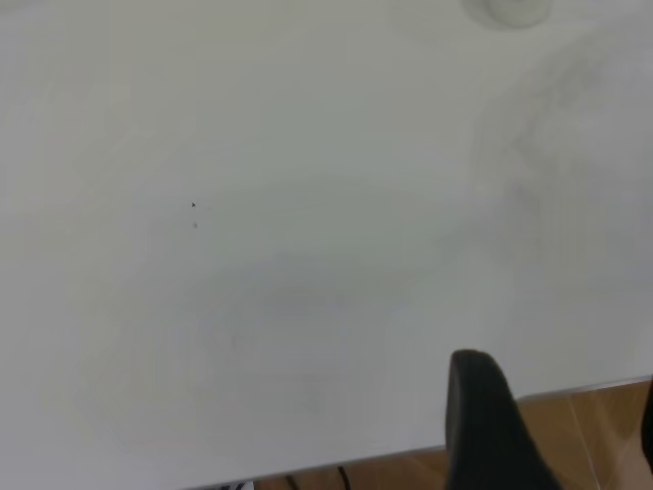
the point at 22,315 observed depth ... 51.3 centimetres
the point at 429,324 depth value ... 49.9 centimetres
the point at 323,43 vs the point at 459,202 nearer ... The point at 459,202
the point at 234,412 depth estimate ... 47.4 centimetres
